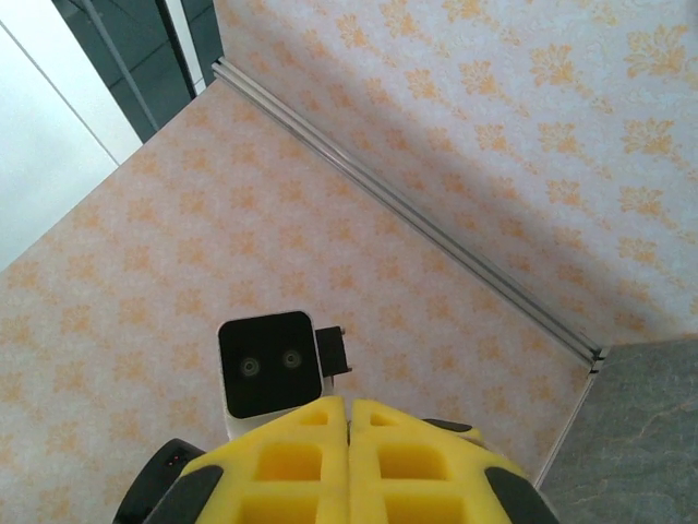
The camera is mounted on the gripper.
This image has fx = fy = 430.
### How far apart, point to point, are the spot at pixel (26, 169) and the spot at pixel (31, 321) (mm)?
1699 mm

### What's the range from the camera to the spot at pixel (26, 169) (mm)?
It's 1992 mm away.

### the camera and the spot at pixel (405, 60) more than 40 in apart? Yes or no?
no

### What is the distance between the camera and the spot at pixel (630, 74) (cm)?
Approximately 40.3 cm.

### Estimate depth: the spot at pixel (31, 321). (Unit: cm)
The spot at pixel (31, 321) sits about 71.7 cm away.

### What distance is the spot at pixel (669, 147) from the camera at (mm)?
I'd estimate 434 mm.

